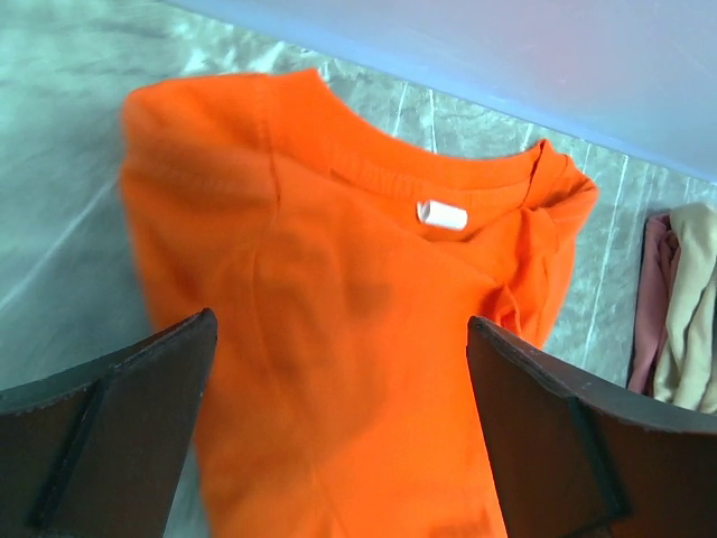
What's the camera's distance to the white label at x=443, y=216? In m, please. 0.221 m
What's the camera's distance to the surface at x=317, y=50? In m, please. 0.181 m
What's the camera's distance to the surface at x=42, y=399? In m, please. 0.076 m
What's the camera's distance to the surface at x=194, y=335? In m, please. 0.131 m
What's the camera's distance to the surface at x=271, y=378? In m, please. 0.177 m
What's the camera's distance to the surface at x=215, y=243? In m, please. 0.157 m
